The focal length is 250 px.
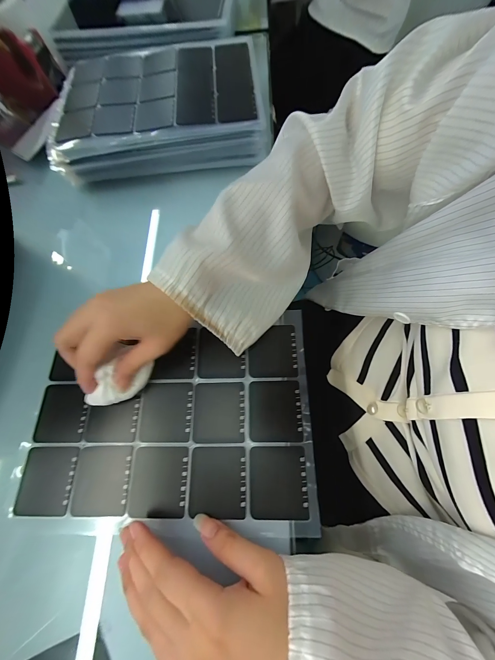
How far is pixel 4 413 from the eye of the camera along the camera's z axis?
32.4 cm

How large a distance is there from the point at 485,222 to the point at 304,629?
304 millimetres

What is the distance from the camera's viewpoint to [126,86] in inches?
13.76

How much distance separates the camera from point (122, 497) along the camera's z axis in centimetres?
22.2

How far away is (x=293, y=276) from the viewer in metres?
0.268

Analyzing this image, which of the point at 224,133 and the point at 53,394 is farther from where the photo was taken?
the point at 224,133

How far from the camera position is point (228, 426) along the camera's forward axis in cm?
23.8

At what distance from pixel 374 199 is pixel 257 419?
10.58 inches

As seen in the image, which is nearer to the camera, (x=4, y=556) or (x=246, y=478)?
(x=246, y=478)

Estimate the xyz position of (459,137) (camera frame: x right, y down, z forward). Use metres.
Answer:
(0.153, -0.139, 0.182)

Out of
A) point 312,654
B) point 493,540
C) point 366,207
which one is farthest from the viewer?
point 366,207

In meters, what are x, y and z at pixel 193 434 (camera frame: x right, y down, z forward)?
(-0.051, 0.099, 0.238)

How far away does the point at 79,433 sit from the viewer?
0.803 ft

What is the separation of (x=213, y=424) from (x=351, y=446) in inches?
7.86

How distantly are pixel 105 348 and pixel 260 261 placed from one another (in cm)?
15.3

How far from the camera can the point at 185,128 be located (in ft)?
1.023

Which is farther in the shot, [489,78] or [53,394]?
[53,394]

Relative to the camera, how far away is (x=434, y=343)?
242 mm

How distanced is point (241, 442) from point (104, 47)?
66.9cm

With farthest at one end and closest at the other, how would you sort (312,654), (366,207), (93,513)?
(366,207), (93,513), (312,654)

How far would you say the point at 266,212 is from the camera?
231 millimetres

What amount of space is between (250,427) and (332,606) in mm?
126

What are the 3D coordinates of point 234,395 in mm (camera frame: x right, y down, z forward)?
(-13, 65, 248)
